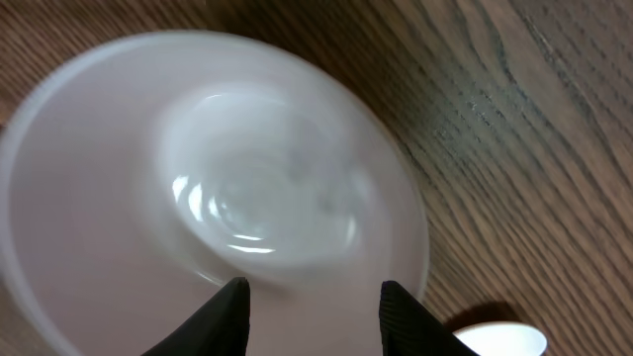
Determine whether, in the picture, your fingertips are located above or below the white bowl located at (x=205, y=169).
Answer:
Below
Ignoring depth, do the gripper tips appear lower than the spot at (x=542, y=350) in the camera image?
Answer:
No
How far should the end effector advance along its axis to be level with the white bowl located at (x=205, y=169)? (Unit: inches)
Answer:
Roughly 1.8 in
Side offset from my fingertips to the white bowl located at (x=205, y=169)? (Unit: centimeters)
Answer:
Left by 4.5 cm
